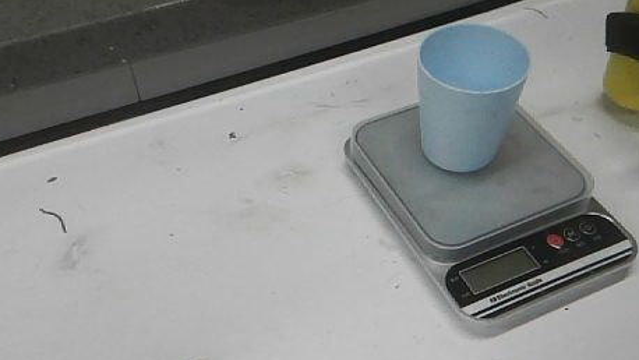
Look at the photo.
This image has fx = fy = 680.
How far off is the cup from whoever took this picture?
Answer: About 48.9 centimeters.
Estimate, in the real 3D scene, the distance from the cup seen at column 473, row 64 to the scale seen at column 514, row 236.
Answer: About 12.6 centimeters.
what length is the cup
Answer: About 9.9 centimeters.
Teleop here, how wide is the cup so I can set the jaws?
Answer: About 6.5 centimeters.
